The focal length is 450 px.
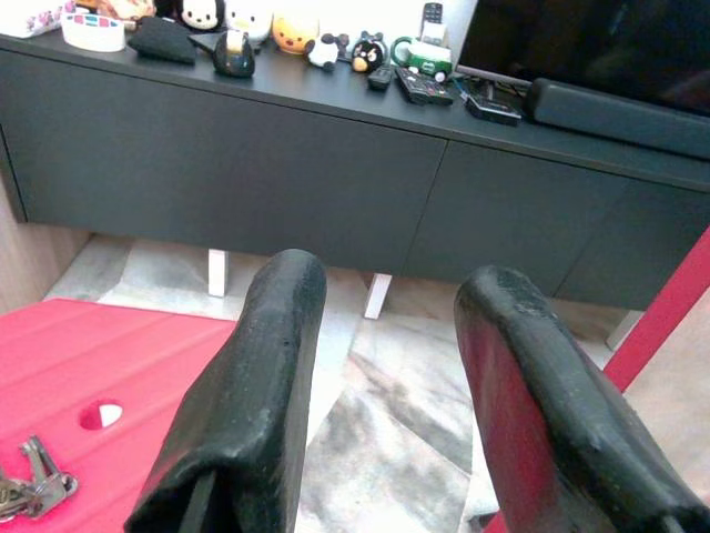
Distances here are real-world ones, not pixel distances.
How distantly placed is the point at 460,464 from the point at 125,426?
28.53 inches

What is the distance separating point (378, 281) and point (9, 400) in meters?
0.820

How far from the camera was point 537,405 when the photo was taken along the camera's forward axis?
6.2 cm

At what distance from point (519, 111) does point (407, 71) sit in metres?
0.261

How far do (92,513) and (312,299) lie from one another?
1.121 ft

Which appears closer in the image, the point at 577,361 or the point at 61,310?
the point at 577,361

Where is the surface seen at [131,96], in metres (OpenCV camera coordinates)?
(-0.379, -0.272, 0.747)

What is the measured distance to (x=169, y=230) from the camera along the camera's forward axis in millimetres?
904

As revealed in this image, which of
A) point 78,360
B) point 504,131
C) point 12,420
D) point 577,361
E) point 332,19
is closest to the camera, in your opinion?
point 577,361

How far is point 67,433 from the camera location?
0.362 meters

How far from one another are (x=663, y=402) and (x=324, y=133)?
26.53 inches

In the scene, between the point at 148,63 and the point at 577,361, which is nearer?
the point at 577,361

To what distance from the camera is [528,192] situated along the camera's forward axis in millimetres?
890

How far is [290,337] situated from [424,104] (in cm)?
89.1

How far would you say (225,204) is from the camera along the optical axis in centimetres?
87.7

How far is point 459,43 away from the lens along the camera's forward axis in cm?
110.5

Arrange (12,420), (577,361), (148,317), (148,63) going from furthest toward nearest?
1. (148,63)
2. (148,317)
3. (12,420)
4. (577,361)

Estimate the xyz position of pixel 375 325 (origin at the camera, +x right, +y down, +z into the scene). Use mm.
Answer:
(38, 168, 1181)

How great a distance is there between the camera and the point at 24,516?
0.307m

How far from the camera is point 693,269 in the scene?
0.210 meters

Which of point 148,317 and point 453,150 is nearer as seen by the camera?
point 148,317

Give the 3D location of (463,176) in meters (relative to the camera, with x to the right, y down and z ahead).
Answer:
(0.195, -0.162, 0.866)

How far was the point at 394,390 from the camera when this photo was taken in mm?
1032
